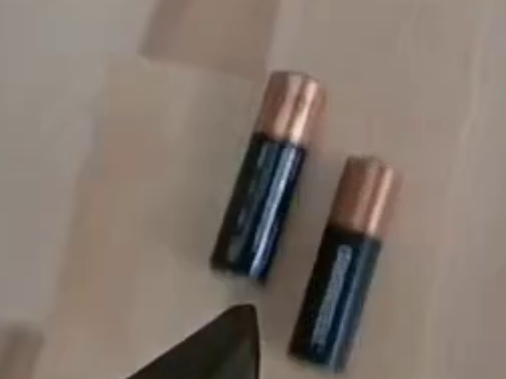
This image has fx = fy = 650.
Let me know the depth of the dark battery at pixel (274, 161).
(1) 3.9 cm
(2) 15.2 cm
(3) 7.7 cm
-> 2
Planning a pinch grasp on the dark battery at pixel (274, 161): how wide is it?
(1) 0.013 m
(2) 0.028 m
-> 1
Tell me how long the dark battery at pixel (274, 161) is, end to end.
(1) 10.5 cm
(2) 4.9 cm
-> 2
